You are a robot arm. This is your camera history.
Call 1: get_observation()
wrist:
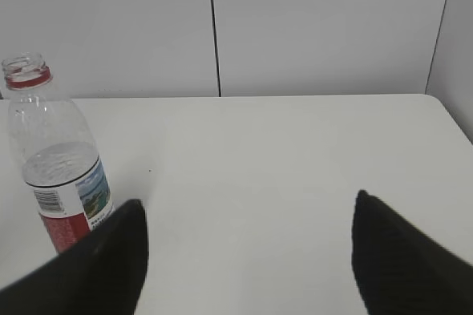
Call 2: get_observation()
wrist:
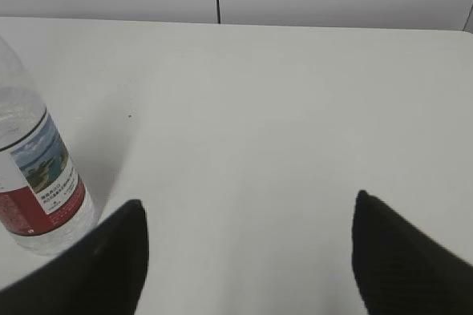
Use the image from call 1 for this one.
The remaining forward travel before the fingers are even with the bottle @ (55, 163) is 19.4 cm.
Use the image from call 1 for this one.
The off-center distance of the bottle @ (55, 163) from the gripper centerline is 15.7 cm to the left.
